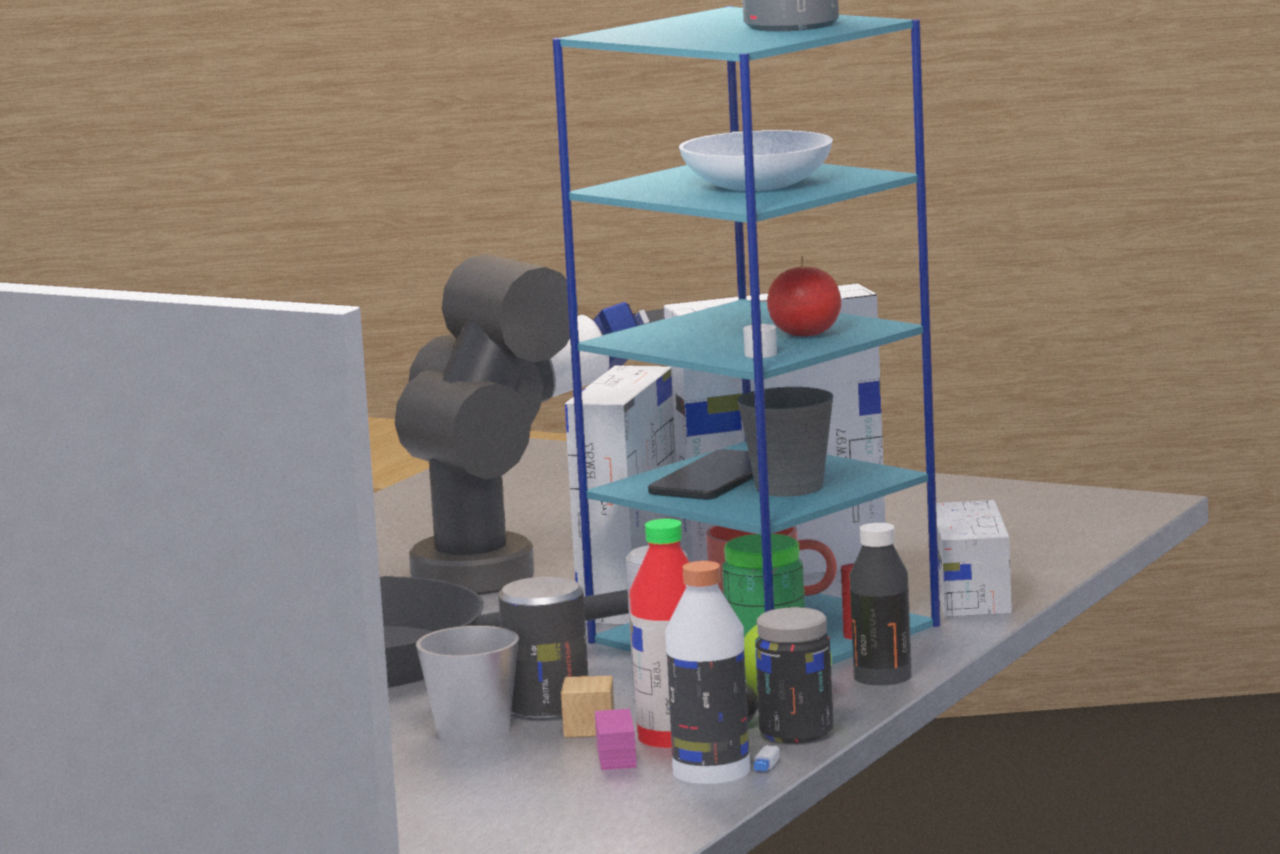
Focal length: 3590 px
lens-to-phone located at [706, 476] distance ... 3.28 m.
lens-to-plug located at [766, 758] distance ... 2.95 m.
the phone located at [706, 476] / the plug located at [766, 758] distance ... 0.40 m.
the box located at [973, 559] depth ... 3.33 m.
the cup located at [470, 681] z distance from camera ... 3.04 m.
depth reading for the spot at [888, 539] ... 3.14 m.
